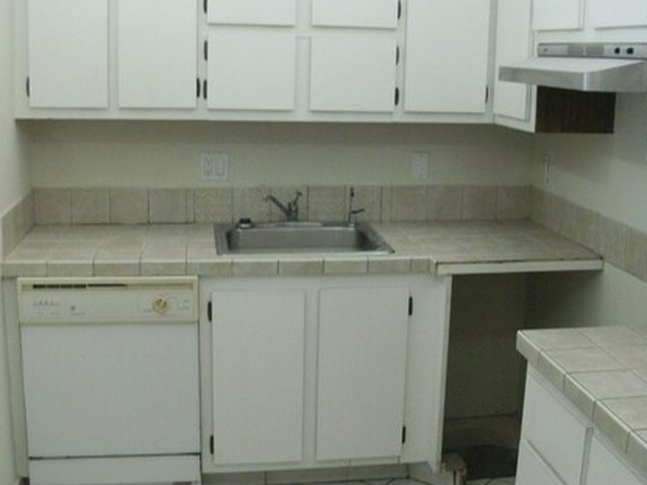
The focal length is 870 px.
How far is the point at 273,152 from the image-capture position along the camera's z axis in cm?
355

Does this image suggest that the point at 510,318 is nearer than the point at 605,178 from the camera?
No

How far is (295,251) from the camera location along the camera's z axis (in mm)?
3521

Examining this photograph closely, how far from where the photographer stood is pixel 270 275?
9.85 ft

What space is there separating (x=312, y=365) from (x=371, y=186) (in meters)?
0.89

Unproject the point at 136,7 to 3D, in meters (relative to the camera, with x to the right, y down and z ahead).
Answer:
(-0.66, -0.83, 3.07)

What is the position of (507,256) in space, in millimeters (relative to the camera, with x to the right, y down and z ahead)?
(658, 50, 3095)

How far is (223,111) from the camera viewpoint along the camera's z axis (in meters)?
3.19

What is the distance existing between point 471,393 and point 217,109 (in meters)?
1.69

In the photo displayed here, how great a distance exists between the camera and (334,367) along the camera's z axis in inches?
123

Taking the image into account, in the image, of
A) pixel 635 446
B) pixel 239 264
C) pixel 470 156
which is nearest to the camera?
pixel 635 446

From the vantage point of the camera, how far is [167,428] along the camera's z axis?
3.10 meters

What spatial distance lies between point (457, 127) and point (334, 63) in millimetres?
718

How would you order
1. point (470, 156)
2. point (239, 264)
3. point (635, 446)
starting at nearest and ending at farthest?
point (635, 446)
point (239, 264)
point (470, 156)

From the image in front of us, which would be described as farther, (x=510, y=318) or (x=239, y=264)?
(x=510, y=318)

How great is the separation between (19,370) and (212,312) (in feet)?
2.25

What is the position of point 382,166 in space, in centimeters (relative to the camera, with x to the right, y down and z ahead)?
(25, -32, 364)

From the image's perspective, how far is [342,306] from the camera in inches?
121

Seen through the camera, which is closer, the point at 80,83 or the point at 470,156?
the point at 80,83

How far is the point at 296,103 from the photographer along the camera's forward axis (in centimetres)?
323

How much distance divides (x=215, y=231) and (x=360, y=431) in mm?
945

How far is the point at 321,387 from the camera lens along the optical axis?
10.3 feet

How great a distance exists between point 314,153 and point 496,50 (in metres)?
0.84
